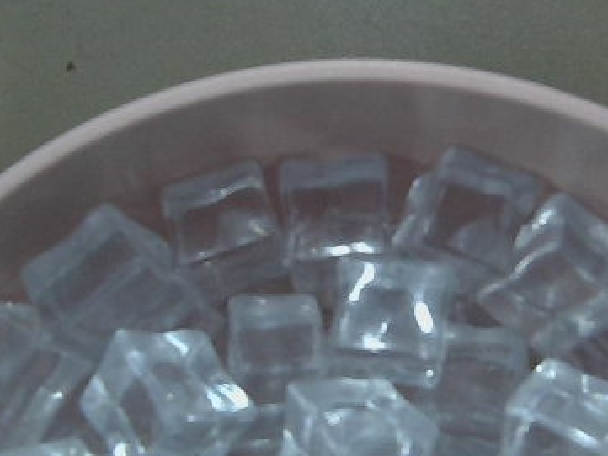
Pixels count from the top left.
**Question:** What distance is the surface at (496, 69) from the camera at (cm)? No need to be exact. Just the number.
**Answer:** 21

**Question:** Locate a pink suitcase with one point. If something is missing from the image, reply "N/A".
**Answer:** N/A

